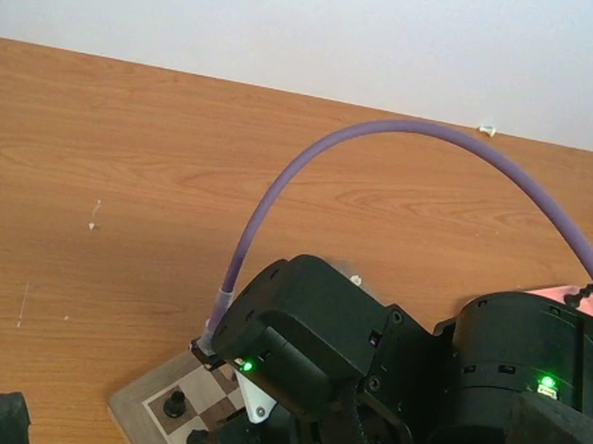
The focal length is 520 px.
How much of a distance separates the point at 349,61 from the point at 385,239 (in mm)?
264

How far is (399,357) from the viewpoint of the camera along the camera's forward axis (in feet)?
0.751

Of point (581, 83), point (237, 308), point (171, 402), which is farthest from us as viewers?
point (581, 83)

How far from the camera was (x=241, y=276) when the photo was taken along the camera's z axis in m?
0.541

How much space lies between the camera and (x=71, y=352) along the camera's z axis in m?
0.436

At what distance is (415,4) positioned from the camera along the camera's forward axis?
0.675 m

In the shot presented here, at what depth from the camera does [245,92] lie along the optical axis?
2.405ft

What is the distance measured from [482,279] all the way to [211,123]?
15.64 inches

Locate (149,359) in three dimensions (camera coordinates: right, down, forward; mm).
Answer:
(-133, 124, 455)

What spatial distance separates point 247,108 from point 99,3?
226 millimetres

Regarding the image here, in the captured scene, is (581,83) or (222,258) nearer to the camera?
(222,258)

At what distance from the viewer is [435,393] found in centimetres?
22.1

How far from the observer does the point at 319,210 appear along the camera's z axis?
638 millimetres

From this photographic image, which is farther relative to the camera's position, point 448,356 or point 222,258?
point 222,258

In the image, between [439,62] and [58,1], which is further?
[439,62]

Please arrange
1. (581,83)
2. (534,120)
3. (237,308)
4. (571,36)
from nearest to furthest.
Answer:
1. (237,308)
2. (571,36)
3. (581,83)
4. (534,120)

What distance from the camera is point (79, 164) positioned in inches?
22.23

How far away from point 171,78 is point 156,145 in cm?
13.5

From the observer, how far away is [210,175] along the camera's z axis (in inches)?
24.21

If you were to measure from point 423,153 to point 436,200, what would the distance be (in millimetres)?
93

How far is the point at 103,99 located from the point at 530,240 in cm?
60.0

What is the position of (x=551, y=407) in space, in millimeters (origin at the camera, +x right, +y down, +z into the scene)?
(41, 30, 85)

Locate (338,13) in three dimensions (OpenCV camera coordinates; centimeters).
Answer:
(5.2, -26.7, 67.3)
